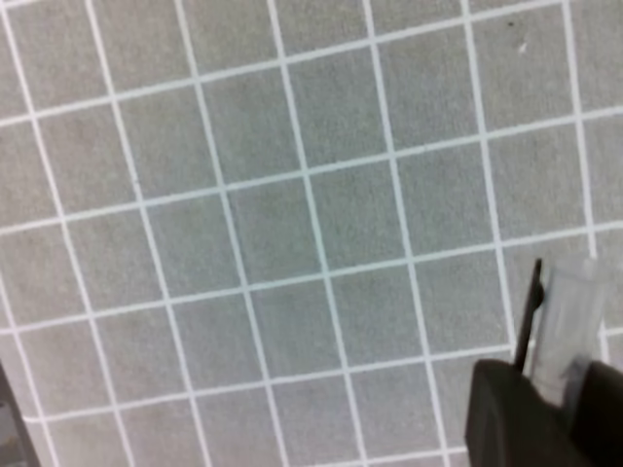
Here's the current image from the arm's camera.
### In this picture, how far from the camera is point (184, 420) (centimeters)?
30 cm.

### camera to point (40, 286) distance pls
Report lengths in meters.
Close to 0.29 m.

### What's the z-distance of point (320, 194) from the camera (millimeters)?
Maybe 268 mm.

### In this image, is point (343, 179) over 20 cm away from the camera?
Yes

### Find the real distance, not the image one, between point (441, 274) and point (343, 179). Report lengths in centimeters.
It comes to 6 cm.

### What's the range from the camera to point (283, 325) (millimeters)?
It's roughly 284 mm from the lens.

